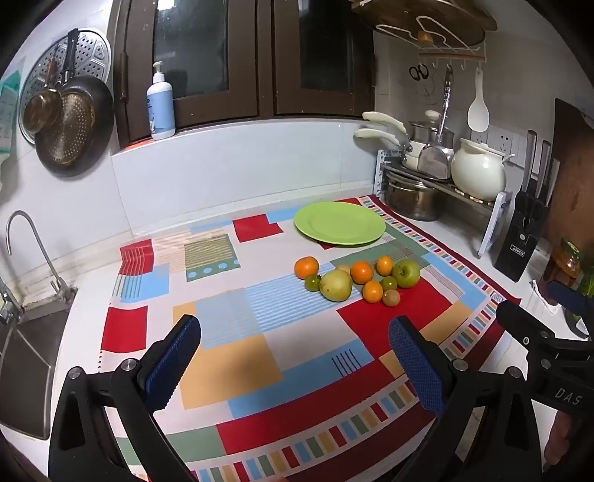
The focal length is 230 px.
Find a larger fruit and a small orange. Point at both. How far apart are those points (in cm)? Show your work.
Larger fruit: at (335, 283), depth ≈ 32.5 cm
Small orange: at (372, 290), depth ≈ 32.8 cm
Offset in the image plane ≈ 6.0 cm
Depth offset = 32.8 - 32.5 = 0.3 cm
Total distance = sqrt(offset in the image plane^2 + depth offset^2) = sqrt(6.0^2 + 0.3^2) = 6.0 cm
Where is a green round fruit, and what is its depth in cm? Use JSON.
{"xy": [388, 283], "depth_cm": 34.2}
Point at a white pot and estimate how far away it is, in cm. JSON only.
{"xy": [477, 166], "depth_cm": 35.4}
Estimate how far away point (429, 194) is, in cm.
52.7
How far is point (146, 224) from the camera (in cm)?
46.0
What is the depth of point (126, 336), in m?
0.269
